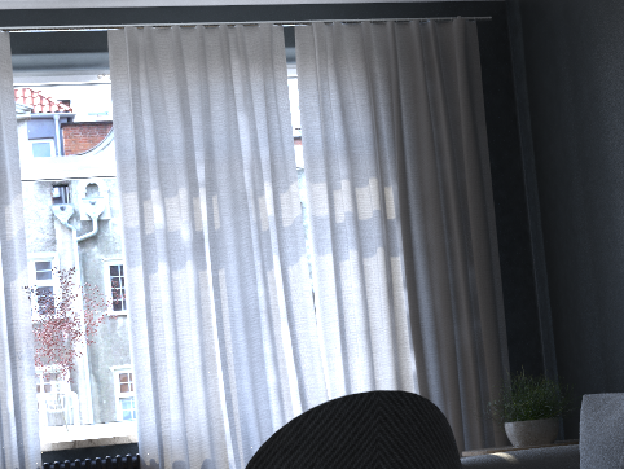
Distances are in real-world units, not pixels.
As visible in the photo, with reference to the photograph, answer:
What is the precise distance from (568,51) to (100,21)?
91.2 inches

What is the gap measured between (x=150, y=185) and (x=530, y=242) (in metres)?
1.95

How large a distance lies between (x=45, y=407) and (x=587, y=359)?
2.57 meters

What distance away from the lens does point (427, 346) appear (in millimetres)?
5601

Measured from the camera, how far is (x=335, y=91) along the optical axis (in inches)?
229

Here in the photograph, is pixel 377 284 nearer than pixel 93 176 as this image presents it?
Yes

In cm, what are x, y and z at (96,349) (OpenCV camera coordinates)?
(-107, 58, 586)

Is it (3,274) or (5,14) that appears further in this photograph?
(5,14)

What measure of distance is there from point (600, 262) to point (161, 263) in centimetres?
207

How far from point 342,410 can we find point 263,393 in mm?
3432

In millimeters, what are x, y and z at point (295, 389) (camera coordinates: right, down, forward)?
(-79, 743, 5520)

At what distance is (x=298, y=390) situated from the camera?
18.1ft

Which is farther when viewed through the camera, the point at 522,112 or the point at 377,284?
the point at 522,112

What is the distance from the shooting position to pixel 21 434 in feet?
17.5

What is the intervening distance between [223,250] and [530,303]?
5.28 ft

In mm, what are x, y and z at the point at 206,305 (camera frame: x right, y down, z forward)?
(-495, 337, 5519)

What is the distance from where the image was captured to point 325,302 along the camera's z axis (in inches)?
221

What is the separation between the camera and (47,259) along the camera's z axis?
592cm

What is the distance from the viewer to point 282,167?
5680 mm

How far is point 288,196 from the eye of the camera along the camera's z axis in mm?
5664

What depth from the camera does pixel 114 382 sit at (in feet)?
19.2
